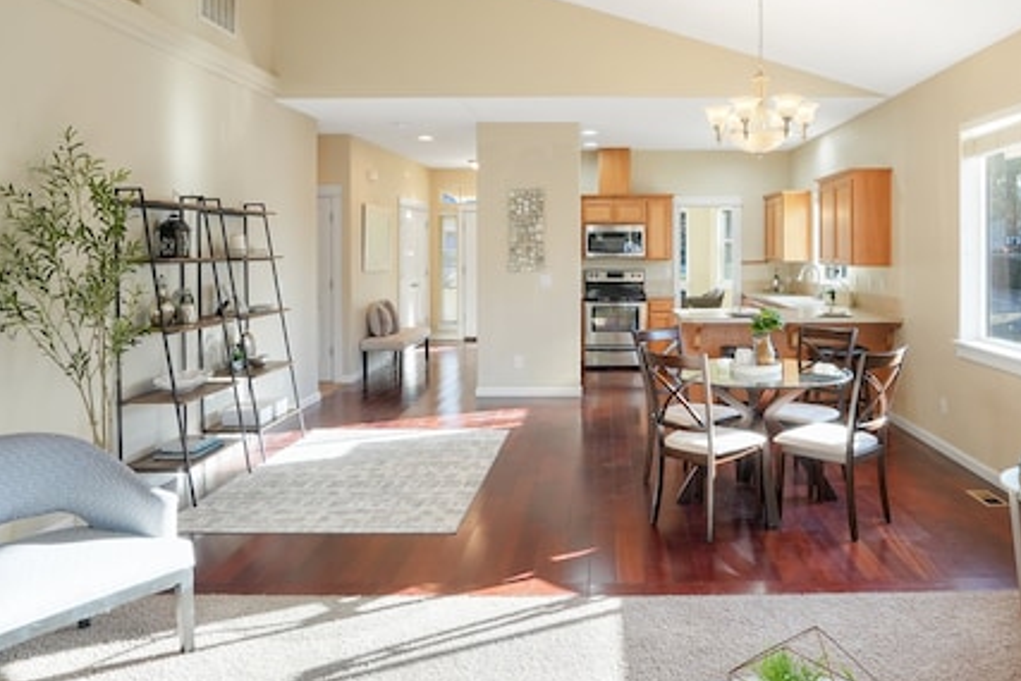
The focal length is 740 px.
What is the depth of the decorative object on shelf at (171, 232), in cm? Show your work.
Edges: (172, 212), (172, 258)
Real size ≈ 26.6 cm
Size in pixels = 258 - 212 = 46 px
Distance from the camera = focal length · real size / size in pixels = 740 · 26.6 / 46 = 427.9 cm
